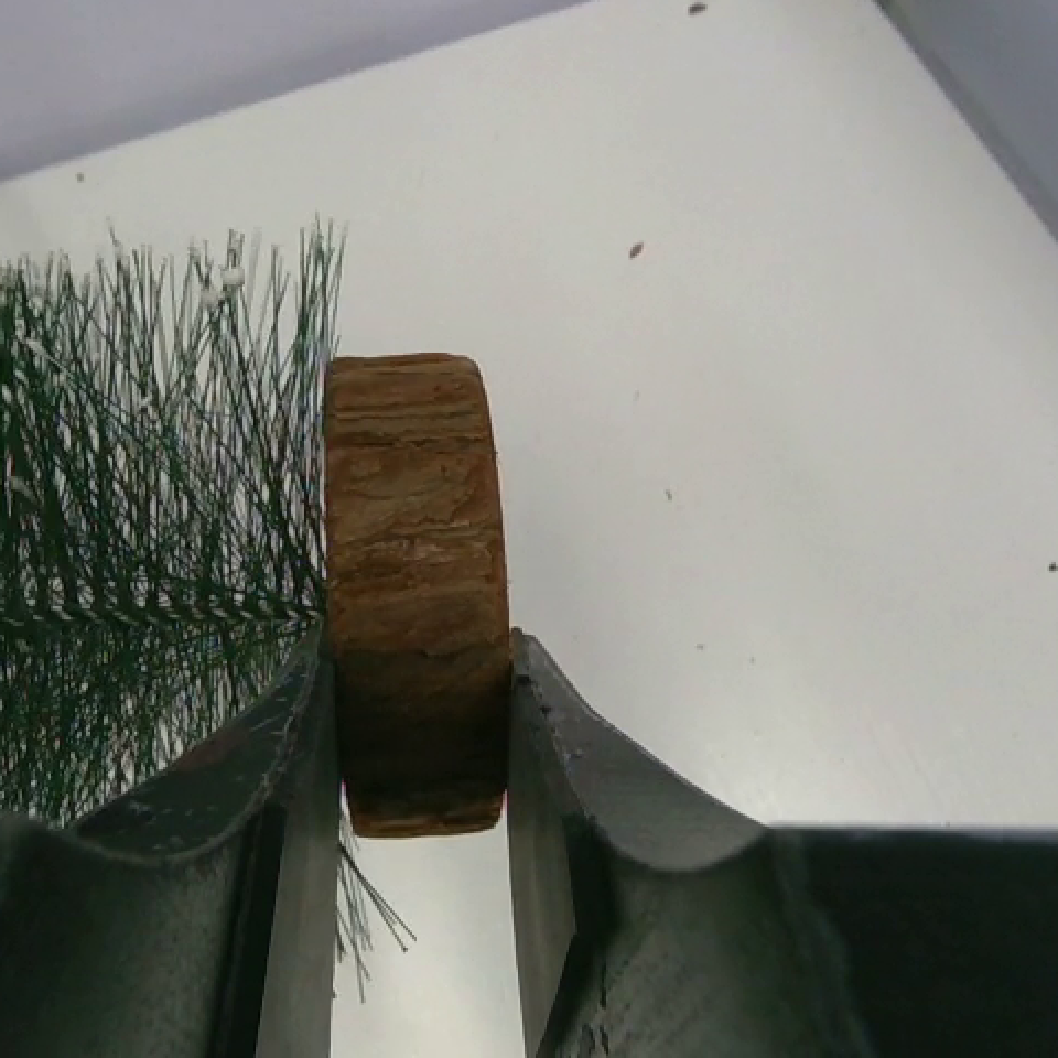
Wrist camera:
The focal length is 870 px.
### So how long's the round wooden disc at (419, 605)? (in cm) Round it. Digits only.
8

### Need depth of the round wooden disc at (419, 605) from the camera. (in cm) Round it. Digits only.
13

